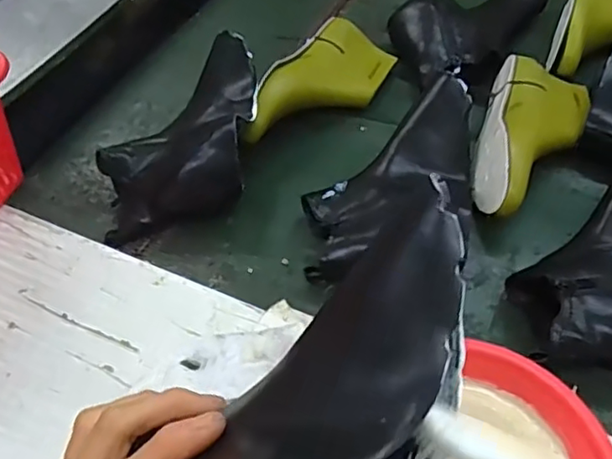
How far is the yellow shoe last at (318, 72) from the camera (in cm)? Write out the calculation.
Endpoints: (246, 142), (371, 41)
True span ~ 19.3 cm
Span in the image = sqrt((371 - 246)**2 + (142 - 41)**2) = 161 px
Focal length ~ 600 px
Distance from the camera = focal length * true span / span in the image = 600 * 19.3 / 161 = 71.9 cm
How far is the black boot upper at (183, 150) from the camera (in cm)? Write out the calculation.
Endpoints: (105, 237), (254, 92)
True span ~ 23.2 cm
Span in the image = sqrt((254 - 105)**2 + (237 - 92)**2) = 208 px
Distance from the camera = focal length * true span / span in the image = 600 * 23.2 / 208 = 66.9 cm
